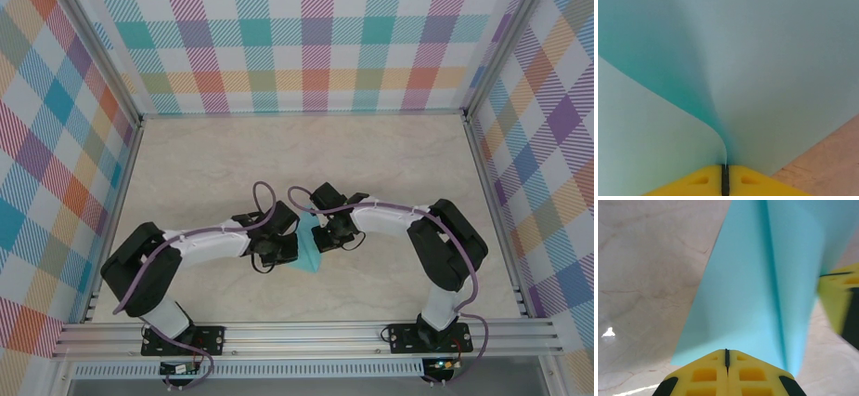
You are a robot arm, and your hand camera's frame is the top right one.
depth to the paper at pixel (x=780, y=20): 0.076 meters
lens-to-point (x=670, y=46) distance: 0.085 meters
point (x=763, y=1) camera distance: 0.075 meters
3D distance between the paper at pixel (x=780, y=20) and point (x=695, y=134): 0.046 meters
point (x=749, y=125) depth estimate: 0.089 meters
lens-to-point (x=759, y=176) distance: 0.082 meters
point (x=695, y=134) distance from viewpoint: 0.094 meters
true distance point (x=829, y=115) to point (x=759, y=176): 0.027 meters
